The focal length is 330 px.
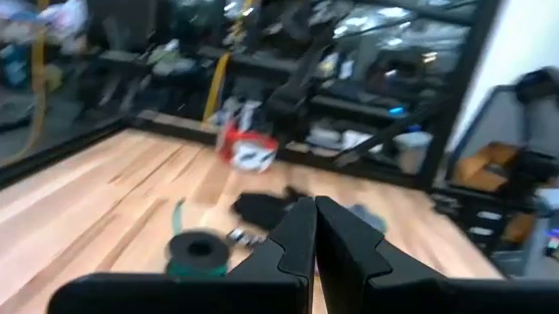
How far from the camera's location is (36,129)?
2736 millimetres

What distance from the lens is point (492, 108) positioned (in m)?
1.486

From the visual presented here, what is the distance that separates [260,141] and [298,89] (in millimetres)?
165

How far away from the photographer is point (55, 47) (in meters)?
1.916

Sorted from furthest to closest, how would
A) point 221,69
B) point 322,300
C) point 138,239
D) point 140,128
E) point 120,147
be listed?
point 221,69, point 140,128, point 120,147, point 138,239, point 322,300

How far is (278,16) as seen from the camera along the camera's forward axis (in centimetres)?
46.9

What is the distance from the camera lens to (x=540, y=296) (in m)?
0.034

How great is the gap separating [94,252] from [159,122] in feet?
1.624

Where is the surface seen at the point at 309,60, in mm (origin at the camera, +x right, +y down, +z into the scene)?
(75, -241, 813)

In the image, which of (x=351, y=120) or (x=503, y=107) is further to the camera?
(x=503, y=107)

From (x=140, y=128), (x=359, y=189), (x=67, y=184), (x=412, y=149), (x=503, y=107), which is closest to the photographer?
(x=67, y=184)

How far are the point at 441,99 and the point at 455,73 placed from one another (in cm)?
6.1

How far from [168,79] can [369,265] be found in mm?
2104

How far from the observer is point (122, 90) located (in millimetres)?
2773

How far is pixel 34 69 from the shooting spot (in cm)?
295.6

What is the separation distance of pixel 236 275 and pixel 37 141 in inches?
122.85

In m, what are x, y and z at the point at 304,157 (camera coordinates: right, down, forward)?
(0.060, 0.000, 0.780)

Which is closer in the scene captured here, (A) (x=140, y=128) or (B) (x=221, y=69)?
(A) (x=140, y=128)

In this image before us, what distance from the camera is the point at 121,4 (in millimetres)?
3105

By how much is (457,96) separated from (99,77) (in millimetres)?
3330

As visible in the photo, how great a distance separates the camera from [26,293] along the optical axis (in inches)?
11.26

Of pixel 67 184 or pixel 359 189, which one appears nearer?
pixel 67 184

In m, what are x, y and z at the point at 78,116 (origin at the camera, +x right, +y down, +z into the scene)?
(-1.999, -0.399, 3.195)
